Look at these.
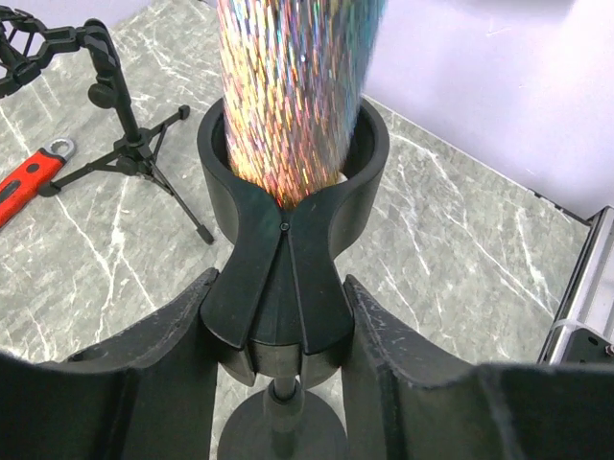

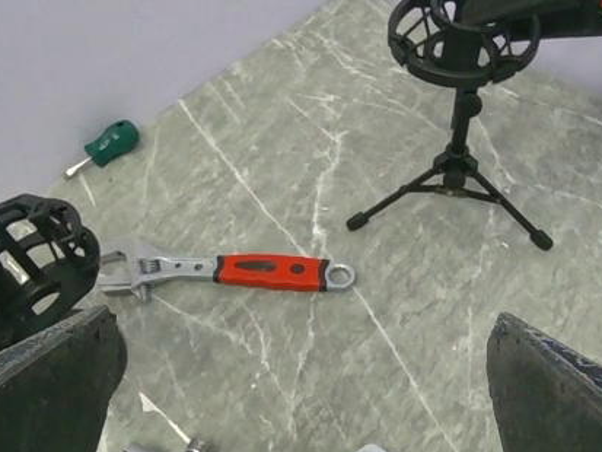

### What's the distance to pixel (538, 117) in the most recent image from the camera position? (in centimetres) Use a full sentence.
Pixel (538, 117) in the most recent image appears at a camera distance of 73 cm.

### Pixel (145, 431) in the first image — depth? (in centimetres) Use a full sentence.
By my estimate, pixel (145, 431) in the first image is 6 cm from the camera.

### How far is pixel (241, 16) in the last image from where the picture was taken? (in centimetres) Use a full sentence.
Seen from the camera, pixel (241, 16) in the last image lies at a depth of 80 cm.

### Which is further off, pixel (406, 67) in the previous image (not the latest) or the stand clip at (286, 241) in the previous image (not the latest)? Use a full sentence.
Comparing pixel (406, 67) in the previous image (not the latest) with the stand clip at (286, 241) in the previous image (not the latest), the object at greater depth is pixel (406, 67) in the previous image (not the latest).

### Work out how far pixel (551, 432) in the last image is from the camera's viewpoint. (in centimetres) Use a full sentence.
Along the camera's viewing axis, pixel (551, 432) in the last image is 11 cm out.

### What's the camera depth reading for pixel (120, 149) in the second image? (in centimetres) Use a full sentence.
The depth of pixel (120, 149) in the second image is 72 cm.

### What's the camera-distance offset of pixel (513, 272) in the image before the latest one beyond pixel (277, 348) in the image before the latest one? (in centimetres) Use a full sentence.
Behind pixel (277, 348) in the image before the latest one, at a greater camera distance, sits pixel (513, 272) in the image before the latest one, by 37 cm.

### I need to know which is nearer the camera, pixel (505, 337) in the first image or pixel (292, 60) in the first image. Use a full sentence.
Weighing pixel (505, 337) in the first image against pixel (292, 60) in the first image for camera distance, the nearer is pixel (292, 60) in the first image.

